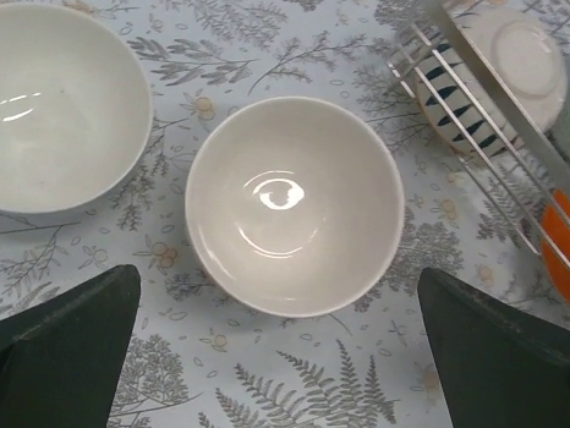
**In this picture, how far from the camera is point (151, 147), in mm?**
About 325 millimeters.

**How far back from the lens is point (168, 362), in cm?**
About 30.1 centimeters.

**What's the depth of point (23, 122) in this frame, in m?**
About 0.291 meters.

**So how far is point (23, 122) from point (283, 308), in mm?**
About 195 millimeters.

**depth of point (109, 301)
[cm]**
About 12.6 centimeters.

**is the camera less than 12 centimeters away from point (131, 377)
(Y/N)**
N.

